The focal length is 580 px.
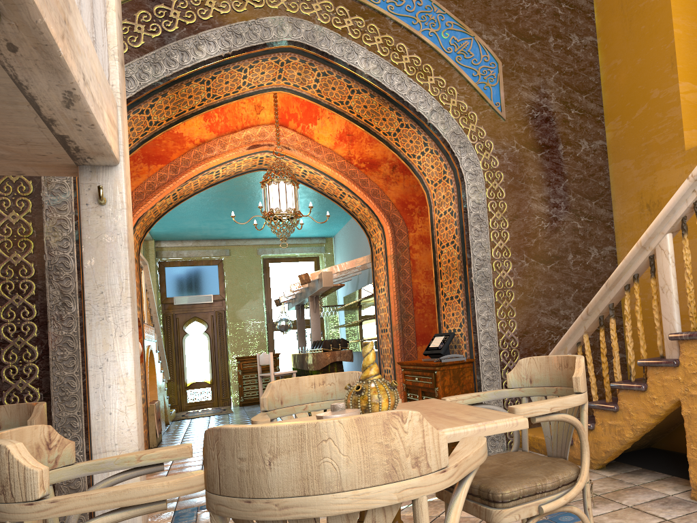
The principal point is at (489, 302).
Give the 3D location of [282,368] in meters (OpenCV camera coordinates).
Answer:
(-5.65, 1.81, 15.98)

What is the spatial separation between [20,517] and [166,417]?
1197cm

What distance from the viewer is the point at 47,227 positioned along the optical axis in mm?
4782

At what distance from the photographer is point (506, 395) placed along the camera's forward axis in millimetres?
3183

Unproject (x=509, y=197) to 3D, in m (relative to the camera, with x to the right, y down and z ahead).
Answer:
(0.23, -1.23, 6.74)

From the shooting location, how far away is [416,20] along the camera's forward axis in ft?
21.0

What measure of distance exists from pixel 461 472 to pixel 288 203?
6.95m

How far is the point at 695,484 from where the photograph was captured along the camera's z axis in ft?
13.4

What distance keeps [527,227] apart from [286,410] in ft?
13.3

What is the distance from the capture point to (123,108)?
11.1 feet

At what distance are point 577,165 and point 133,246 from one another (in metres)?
5.09

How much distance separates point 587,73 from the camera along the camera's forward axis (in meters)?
7.35

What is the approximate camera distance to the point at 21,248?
4.77m

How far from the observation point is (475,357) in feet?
21.0

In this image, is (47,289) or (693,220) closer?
(47,289)

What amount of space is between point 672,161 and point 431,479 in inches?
226

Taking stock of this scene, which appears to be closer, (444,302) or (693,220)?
(693,220)

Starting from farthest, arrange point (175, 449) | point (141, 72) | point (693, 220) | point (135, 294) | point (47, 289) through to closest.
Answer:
point (693, 220) > point (141, 72) > point (47, 289) > point (135, 294) > point (175, 449)

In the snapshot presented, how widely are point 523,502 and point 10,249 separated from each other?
485 cm

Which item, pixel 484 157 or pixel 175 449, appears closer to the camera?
pixel 175 449

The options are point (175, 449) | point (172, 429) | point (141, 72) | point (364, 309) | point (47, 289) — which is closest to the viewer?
point (175, 449)

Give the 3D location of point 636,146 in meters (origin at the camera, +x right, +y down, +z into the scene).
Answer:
(1.73, -1.86, 6.87)

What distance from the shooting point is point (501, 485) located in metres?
2.48
